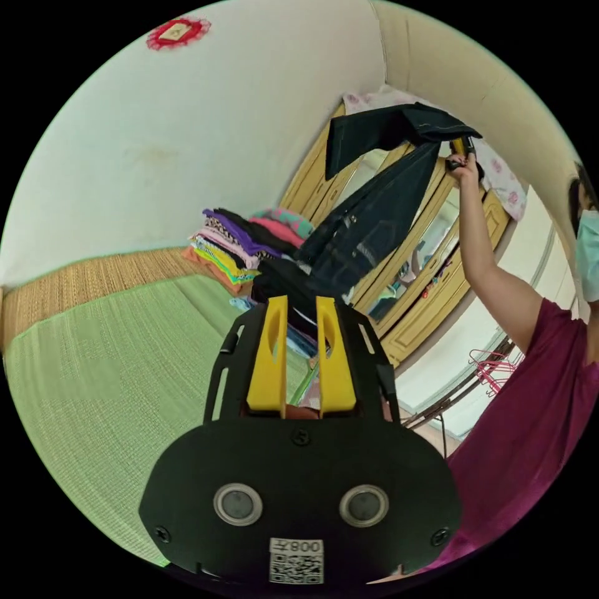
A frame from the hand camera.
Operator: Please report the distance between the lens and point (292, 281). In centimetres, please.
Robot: 109.0
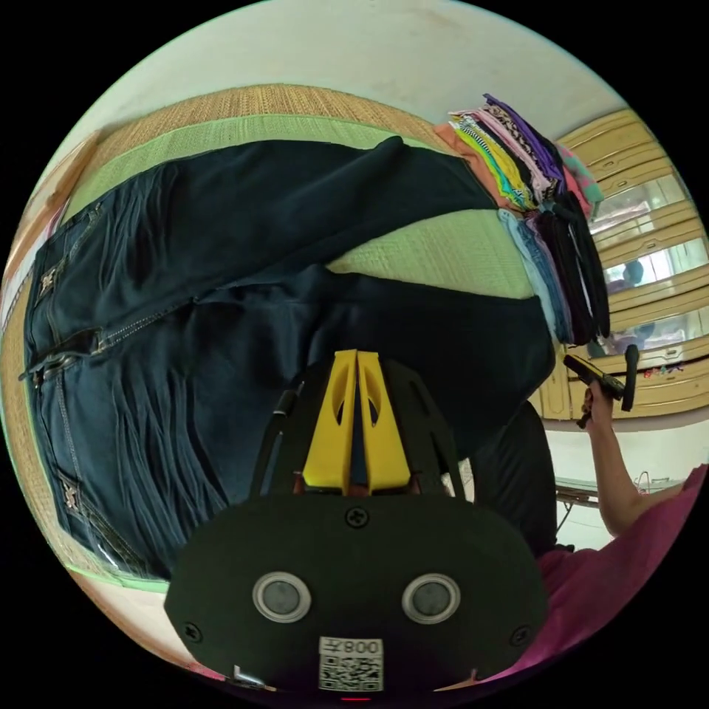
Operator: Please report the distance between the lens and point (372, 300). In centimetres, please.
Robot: 39.2
